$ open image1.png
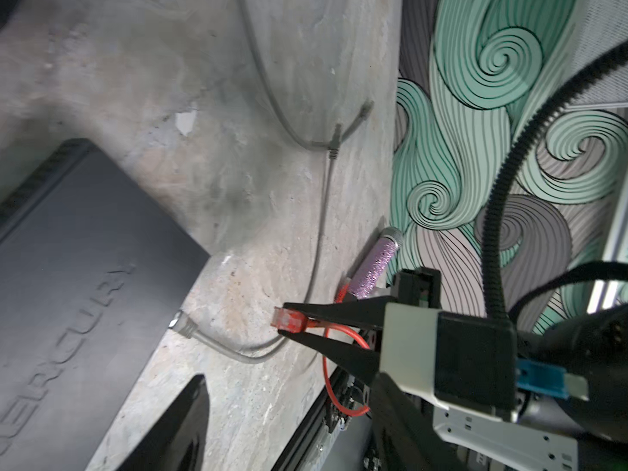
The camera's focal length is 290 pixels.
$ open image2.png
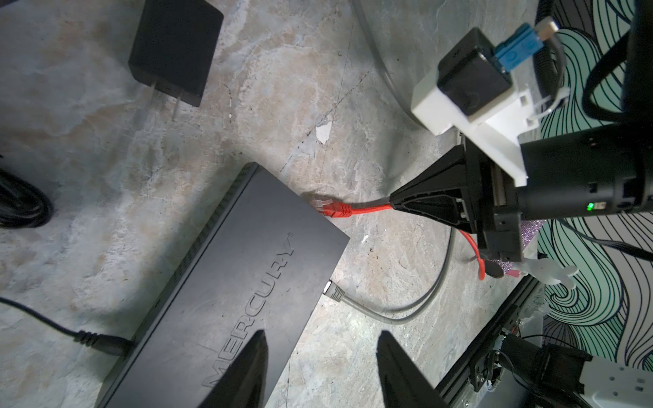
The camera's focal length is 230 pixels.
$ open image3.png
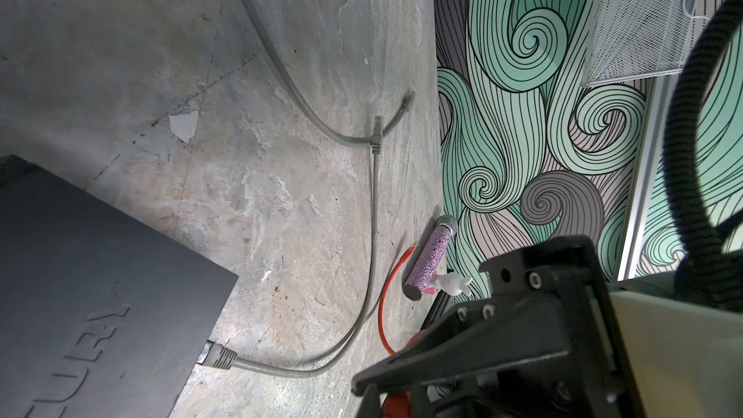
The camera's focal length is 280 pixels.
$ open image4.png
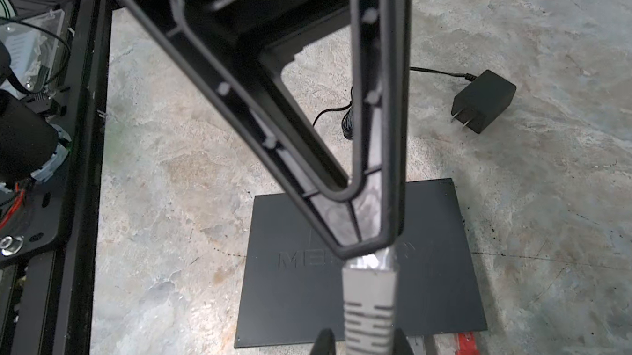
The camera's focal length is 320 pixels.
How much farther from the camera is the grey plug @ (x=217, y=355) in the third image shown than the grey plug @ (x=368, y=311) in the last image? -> 10.0 cm
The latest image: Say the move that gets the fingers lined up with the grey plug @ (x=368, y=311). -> right: 0.3 cm and up: 2.4 cm
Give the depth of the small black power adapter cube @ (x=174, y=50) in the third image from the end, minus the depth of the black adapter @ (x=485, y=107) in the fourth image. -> -16.2 cm
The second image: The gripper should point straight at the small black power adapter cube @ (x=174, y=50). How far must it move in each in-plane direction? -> left: 7.7 cm and up: 10.4 cm
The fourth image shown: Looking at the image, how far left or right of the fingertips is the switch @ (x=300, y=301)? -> left: 3.6 cm
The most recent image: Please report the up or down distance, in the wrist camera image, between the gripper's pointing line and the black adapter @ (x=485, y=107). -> up: 0.2 cm
